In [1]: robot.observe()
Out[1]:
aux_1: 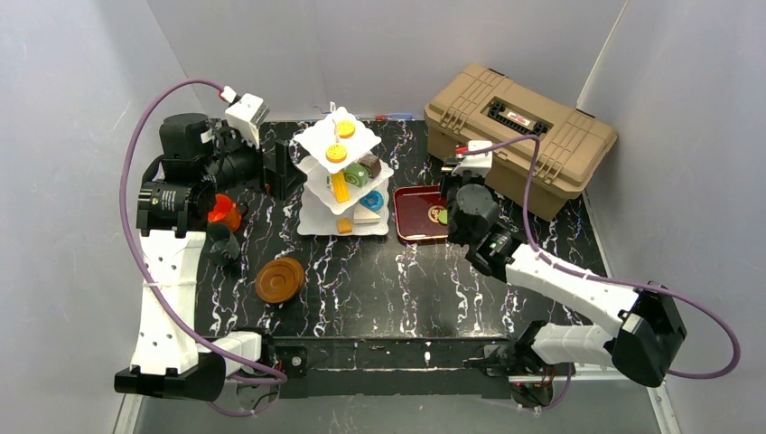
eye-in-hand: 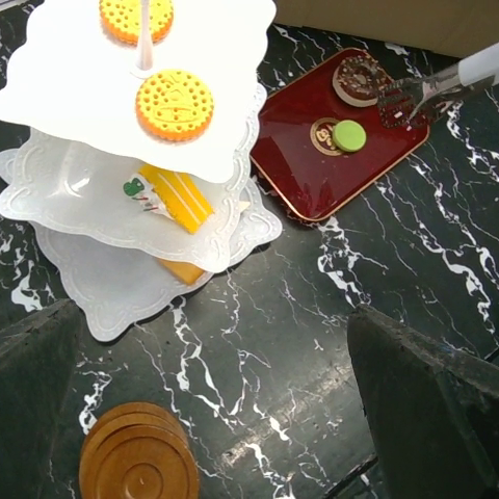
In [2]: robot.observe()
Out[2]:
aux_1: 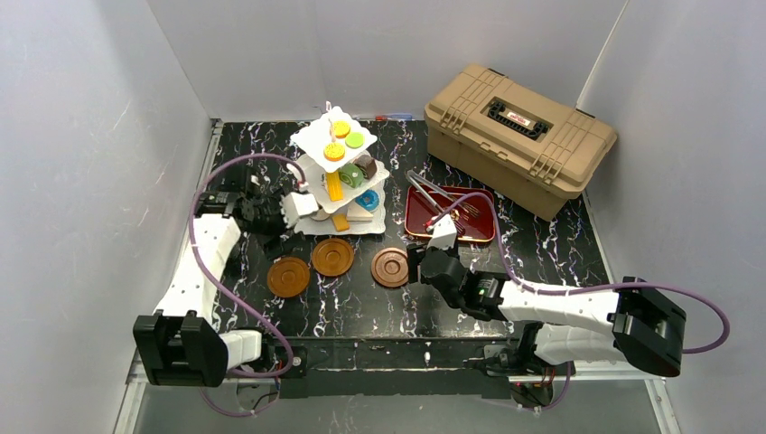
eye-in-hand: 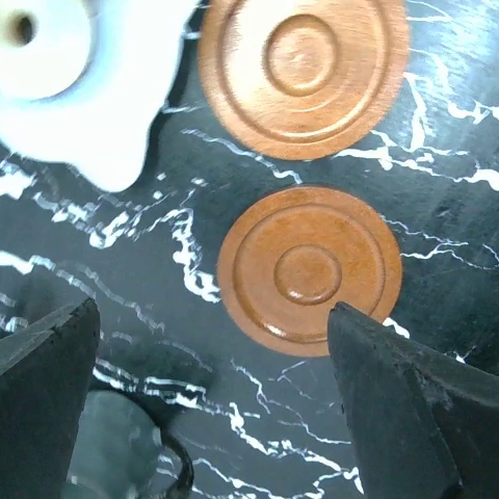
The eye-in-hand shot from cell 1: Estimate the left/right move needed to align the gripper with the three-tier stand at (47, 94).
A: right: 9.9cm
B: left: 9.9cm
B
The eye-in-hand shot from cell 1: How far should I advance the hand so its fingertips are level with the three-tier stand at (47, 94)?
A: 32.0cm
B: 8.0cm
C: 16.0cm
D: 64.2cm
C
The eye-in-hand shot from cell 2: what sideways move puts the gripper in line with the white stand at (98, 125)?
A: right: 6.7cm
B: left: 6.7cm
B
